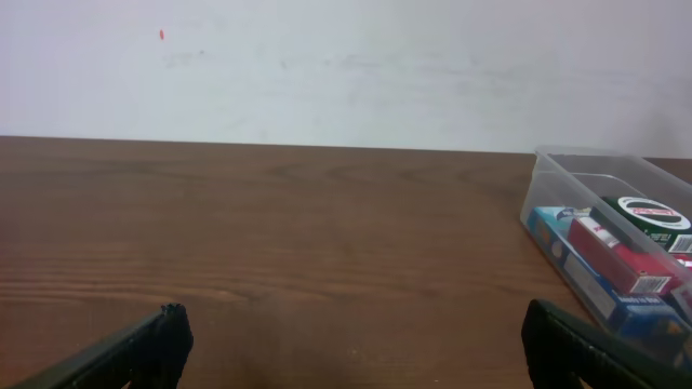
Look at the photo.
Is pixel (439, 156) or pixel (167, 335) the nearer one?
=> Pixel (167, 335).
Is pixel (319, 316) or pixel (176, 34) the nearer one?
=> Pixel (319, 316).
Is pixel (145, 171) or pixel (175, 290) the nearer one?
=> Pixel (175, 290).
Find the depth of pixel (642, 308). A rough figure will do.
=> About 12 inches.
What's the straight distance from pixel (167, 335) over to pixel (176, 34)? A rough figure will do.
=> About 21 inches.
